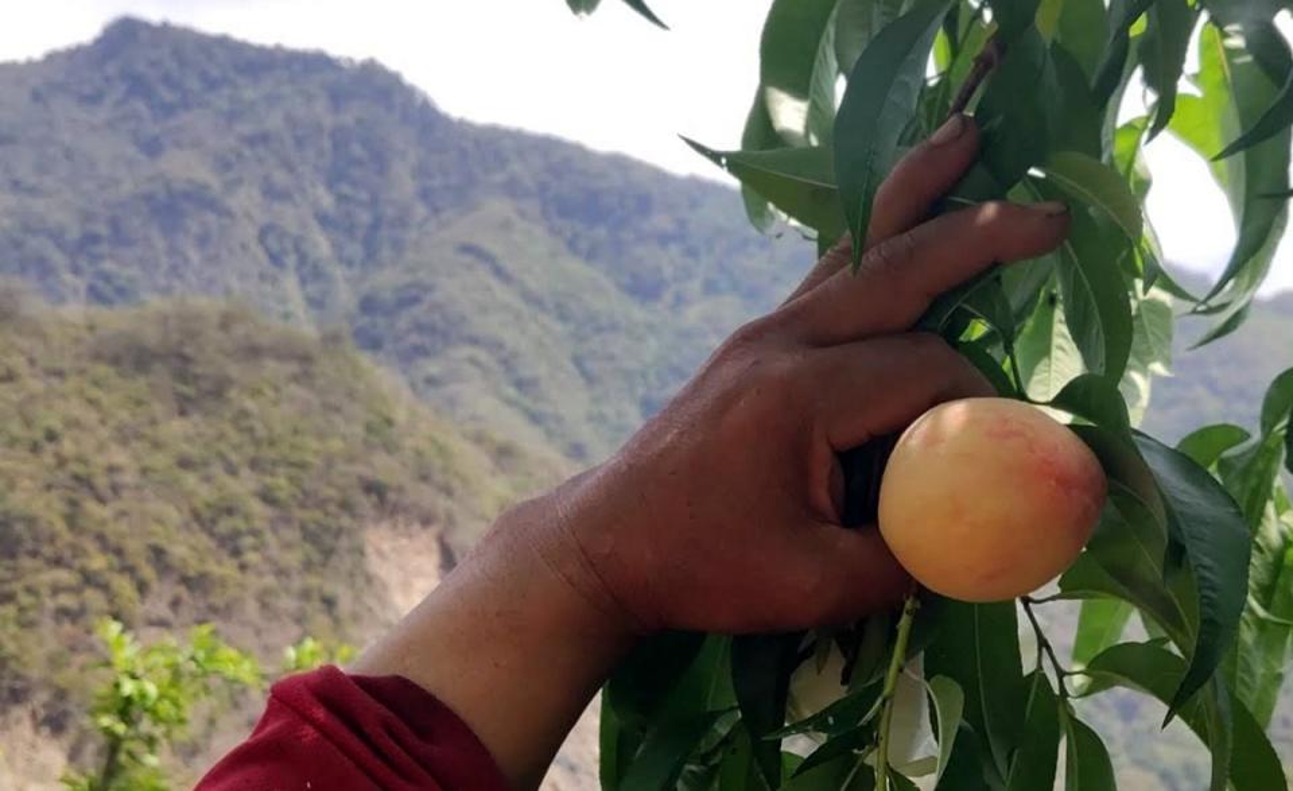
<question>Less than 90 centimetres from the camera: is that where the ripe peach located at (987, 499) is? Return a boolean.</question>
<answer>True</answer>
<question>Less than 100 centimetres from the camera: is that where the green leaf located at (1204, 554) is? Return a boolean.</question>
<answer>True</answer>
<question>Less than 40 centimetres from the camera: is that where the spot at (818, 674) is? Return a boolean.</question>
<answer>False</answer>
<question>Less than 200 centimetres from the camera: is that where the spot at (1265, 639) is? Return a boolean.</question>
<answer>True</answer>
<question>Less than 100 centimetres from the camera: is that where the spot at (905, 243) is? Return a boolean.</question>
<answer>True</answer>
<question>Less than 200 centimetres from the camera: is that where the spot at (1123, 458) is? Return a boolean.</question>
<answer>True</answer>
